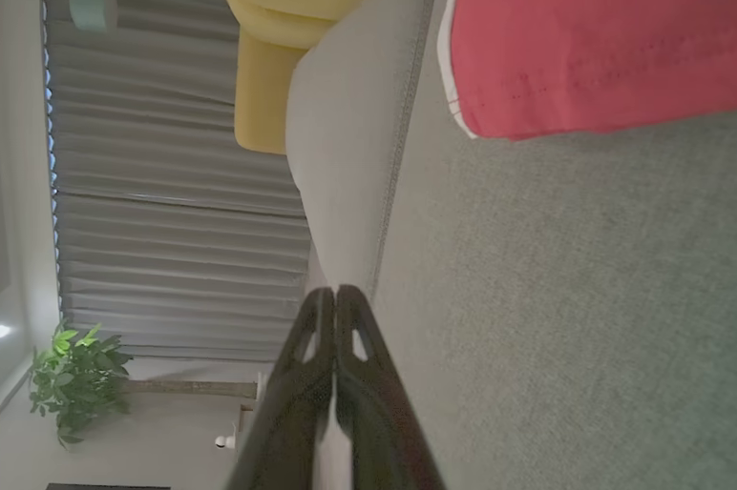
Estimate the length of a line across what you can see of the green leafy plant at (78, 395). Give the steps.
True span ≈ 72.0 cm
Endpoints: (75, 442), (83, 335)
Span in the image = √((83 - 75)² + (442 - 335)²) = 107 px
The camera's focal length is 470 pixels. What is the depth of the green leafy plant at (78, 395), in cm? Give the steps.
Depth = focal length × true span / span in the image = 470 × 72.0 / 107 = 316.3 cm
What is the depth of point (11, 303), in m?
3.584
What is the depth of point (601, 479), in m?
0.151
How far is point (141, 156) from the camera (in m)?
3.579
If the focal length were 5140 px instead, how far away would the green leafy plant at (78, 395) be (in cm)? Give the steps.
Depth = focal length × true span / span in the image = 5140 × 72.0 / 107 = 3458.7 cm
